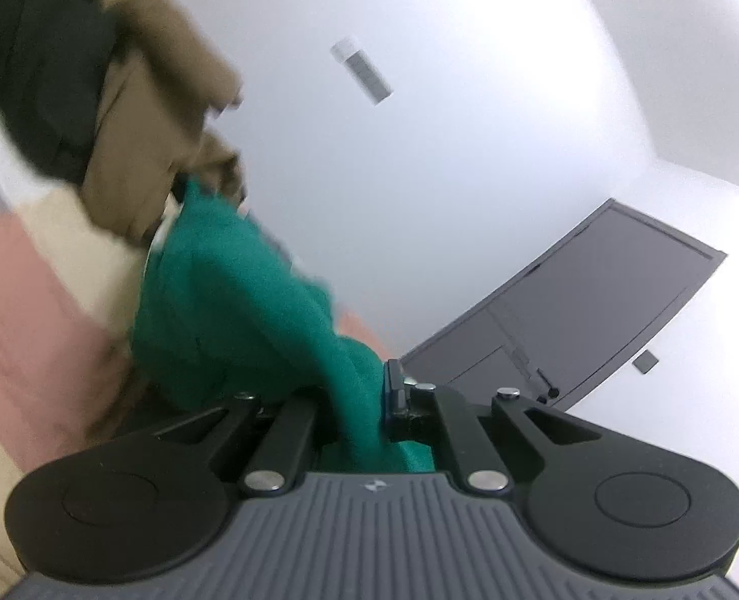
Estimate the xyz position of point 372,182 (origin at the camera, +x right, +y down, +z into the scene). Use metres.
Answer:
(0.014, -0.586, 1.824)

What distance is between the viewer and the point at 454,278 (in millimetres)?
2156

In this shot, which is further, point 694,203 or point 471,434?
point 694,203

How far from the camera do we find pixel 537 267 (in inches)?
83.81

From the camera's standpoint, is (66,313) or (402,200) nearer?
(66,313)

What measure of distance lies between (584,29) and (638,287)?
1.501 m

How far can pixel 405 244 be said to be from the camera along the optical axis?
2.011 meters

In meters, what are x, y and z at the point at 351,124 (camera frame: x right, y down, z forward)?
(-0.089, -0.834, 1.667)

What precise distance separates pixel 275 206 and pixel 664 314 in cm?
192.6

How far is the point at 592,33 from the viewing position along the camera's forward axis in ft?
4.952

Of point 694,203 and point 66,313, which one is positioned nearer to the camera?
point 66,313

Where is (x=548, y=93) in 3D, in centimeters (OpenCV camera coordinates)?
(98.2, -112.5, 168.6)

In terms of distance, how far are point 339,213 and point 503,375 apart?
3.800ft

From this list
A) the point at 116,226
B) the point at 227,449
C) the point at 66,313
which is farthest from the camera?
the point at 116,226

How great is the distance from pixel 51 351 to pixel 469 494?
34.6 centimetres

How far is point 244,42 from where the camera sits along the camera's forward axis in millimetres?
1382

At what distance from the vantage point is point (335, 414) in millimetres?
101

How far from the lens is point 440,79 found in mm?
1605

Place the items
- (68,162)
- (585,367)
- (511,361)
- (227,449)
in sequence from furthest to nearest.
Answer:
(511,361), (585,367), (68,162), (227,449)

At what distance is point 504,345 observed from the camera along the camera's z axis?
1.904m

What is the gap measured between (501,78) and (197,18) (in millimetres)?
1545

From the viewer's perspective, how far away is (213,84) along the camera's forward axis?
470 millimetres

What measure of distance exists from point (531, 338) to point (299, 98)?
1636 mm
